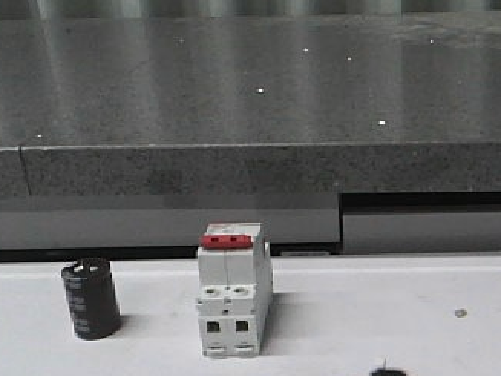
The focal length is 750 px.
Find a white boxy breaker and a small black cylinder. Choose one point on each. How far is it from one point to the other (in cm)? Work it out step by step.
White boxy breaker: pixel (235, 252), depth ≈ 46.0 cm
Small black cylinder: pixel (88, 283), depth ≈ 48.2 cm
Gap in the image plane ≈ 9.9 cm
Depth gap = 48.2 - 46.0 = 2.2 cm
Distance = sqrt(gap in the image plane^2 + depth gap^2) = sqrt(9.9^2 + 2.2^2) = 10.1 cm
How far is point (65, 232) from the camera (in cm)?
58.5
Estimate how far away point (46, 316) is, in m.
0.53
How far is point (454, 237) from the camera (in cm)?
59.9
